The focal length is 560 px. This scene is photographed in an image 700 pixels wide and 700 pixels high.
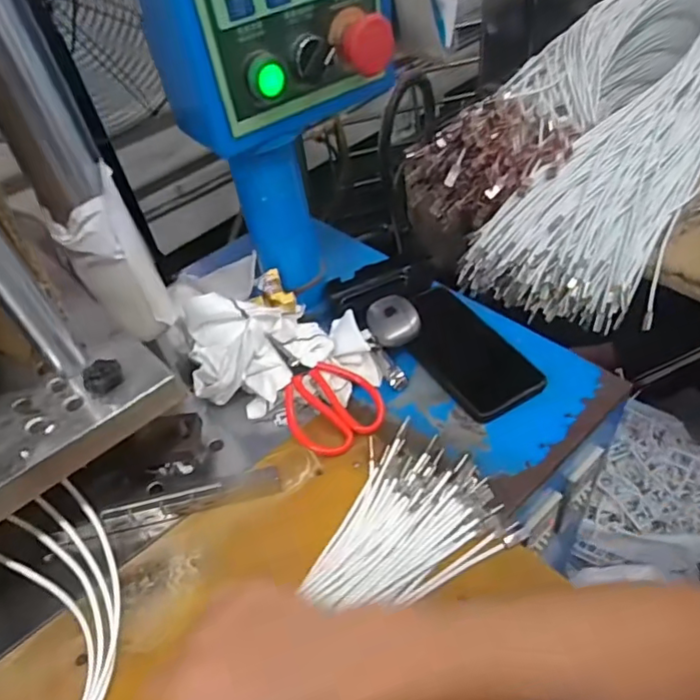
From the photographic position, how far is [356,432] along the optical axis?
46.9cm

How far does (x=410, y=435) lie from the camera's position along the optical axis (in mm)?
468

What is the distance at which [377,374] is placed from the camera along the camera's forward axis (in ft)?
1.685

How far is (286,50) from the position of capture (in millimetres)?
429

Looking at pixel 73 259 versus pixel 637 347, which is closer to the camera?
pixel 73 259

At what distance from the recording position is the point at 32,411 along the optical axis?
0.374 metres

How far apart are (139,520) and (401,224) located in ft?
4.603

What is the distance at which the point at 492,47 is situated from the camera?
1.583 metres

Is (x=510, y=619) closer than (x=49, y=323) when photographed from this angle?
Yes

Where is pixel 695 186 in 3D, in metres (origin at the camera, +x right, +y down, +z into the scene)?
(0.418, -0.193, 0.679)

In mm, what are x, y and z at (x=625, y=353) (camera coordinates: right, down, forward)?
(611, 10, 1212)

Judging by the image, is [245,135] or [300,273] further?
[300,273]

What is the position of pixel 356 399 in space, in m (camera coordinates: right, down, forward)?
(0.006, 0.046, 0.498)

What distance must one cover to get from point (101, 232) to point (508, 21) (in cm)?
145.8

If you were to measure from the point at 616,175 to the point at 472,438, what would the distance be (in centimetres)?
36.8

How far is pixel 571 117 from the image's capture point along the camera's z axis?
0.722 metres

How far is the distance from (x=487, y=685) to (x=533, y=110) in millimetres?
633

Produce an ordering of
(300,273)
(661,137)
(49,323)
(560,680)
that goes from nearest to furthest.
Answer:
(560,680), (49,323), (300,273), (661,137)

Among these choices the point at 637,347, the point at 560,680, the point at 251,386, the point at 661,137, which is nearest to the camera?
the point at 560,680

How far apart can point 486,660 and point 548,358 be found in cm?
27.1

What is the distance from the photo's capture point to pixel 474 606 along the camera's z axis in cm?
34.9

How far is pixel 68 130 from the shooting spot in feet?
1.287

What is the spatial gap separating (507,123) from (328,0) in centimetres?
32.5
